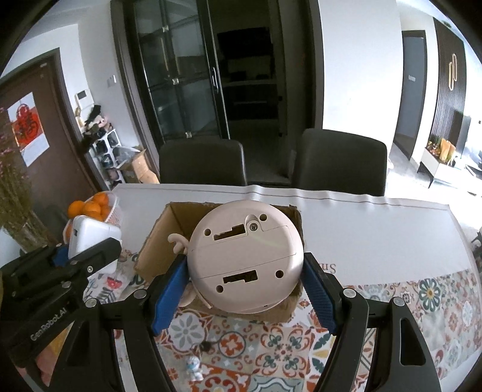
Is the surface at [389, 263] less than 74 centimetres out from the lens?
yes
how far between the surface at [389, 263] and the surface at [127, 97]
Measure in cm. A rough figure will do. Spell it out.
one hundred ninety-seven centimetres
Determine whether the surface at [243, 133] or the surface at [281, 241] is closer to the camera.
the surface at [281, 241]
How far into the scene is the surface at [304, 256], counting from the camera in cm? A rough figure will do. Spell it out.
ten centimetres
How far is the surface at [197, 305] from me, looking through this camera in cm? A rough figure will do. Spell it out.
twenty-eight centimetres
